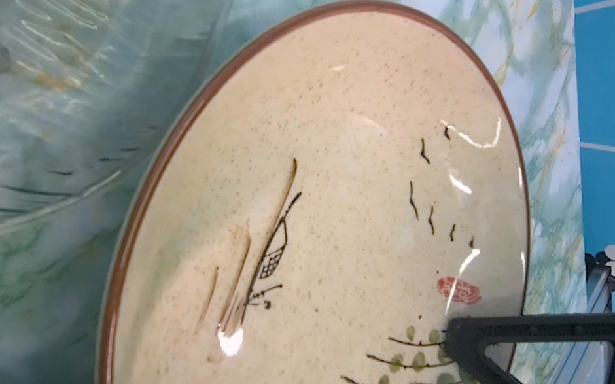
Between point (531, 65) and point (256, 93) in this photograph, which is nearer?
point (256, 93)

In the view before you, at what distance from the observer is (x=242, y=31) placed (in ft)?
0.444

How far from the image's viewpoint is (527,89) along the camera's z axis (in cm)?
29.1

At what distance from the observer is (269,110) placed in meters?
0.128

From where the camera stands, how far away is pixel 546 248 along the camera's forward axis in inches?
13.71

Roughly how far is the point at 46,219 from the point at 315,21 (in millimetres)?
84

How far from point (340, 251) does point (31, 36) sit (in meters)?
0.117

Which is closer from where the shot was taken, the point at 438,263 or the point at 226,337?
the point at 226,337

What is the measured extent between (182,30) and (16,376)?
94mm

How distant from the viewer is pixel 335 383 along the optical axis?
169mm

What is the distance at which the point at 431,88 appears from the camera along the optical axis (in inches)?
6.37

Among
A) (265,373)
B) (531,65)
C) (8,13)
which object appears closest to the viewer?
(8,13)

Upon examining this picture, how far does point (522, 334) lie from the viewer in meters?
0.184

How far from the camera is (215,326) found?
13.0 cm

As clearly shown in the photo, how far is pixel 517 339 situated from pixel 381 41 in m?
0.123

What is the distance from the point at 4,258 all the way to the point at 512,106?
273mm

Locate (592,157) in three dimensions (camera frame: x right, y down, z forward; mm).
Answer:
(252, -29, 427)

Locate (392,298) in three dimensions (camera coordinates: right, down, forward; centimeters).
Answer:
(3.4, 4.1, 18.6)

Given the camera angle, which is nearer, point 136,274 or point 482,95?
point 136,274

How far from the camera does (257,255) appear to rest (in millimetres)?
139

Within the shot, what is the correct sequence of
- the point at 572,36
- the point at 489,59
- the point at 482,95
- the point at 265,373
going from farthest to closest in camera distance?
1. the point at 572,36
2. the point at 489,59
3. the point at 482,95
4. the point at 265,373

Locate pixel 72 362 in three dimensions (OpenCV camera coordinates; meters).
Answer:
(-0.062, 0.042, 0.109)

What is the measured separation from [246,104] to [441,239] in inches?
4.29
